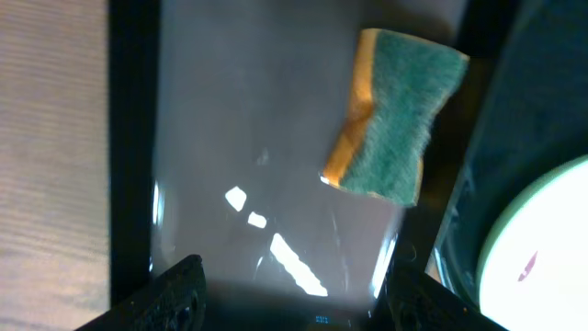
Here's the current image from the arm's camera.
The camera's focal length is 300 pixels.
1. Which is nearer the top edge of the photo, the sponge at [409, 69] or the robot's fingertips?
the sponge at [409, 69]
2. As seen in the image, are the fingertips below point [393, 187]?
yes
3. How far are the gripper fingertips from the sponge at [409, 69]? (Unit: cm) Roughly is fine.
about 12 cm
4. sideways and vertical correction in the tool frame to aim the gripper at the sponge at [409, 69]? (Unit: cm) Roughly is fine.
right: 6 cm, up: 5 cm
